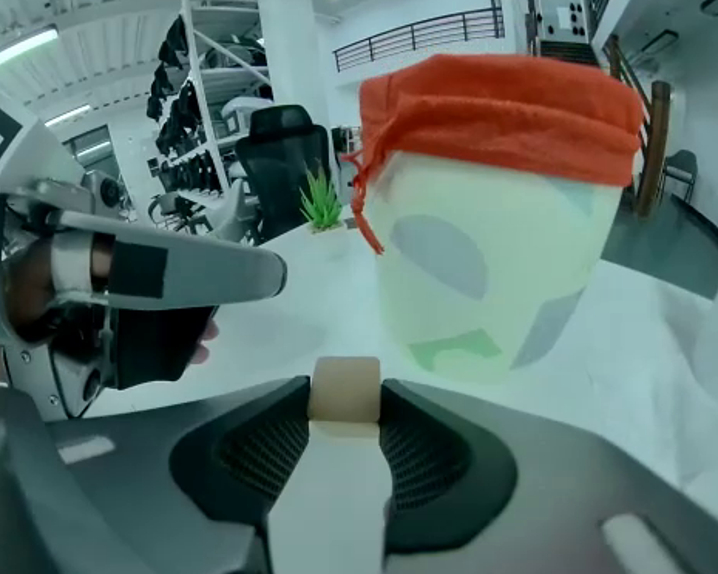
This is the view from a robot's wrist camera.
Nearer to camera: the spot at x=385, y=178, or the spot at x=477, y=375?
That would be the spot at x=385, y=178.

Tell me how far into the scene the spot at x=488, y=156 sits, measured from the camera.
The camera is 74 mm from the spot at x=488, y=156.

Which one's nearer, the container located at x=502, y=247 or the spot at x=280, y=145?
The nearer one is the container located at x=502, y=247.

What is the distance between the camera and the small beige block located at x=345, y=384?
Depth: 111 mm.

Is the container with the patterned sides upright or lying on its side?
upright

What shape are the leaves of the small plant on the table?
long and pointed

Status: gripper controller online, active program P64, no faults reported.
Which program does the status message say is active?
P64

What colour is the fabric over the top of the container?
orange-red

